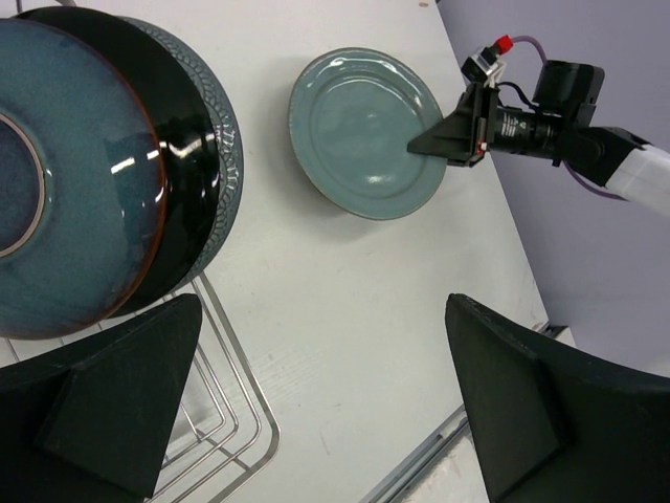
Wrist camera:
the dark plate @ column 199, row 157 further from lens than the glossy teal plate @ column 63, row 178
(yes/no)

Yes

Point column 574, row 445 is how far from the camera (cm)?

Looks like 6.9 centimeters.

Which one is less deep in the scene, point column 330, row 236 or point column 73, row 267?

Pretty sure it's point column 73, row 267.

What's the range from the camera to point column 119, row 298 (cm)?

Estimated at 26.5 centimeters.

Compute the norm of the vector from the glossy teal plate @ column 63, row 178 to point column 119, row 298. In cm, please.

Roughly 8.3 centimeters in a straight line.

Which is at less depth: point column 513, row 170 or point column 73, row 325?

point column 73, row 325

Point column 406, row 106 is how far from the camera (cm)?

Somewhere near 58.2 centimeters.

